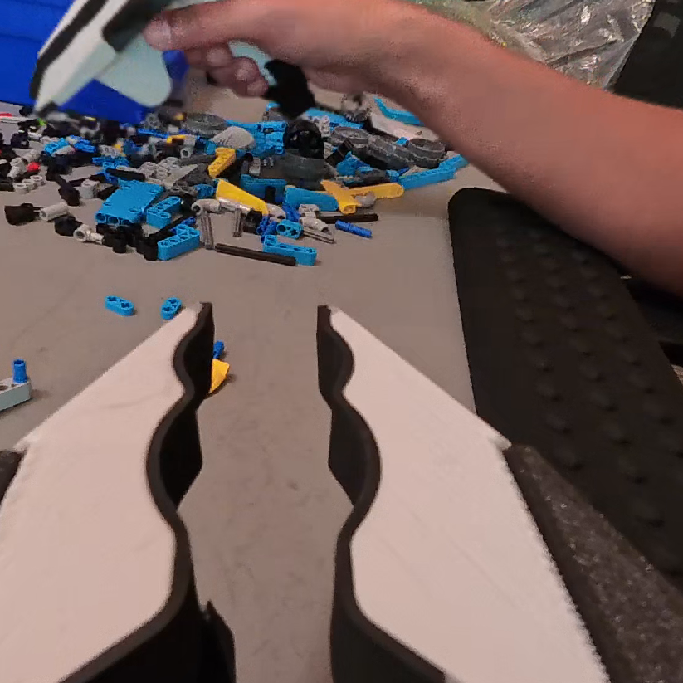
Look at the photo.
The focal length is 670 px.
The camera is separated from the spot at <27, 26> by 0.48 meters.
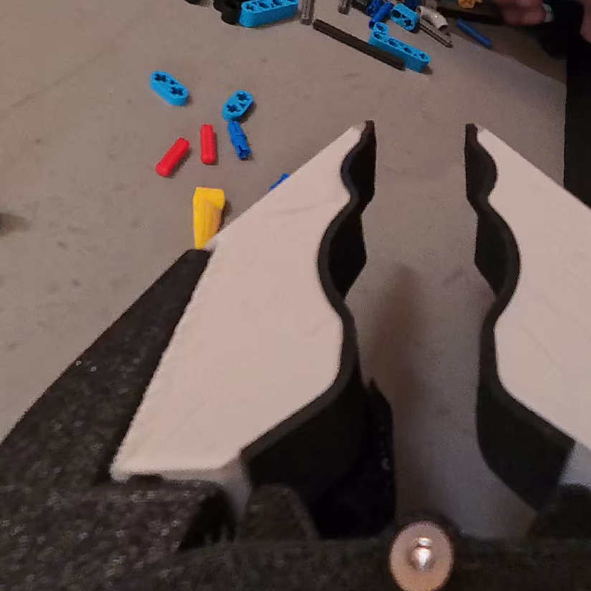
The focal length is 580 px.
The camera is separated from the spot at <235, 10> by 0.24 meters.
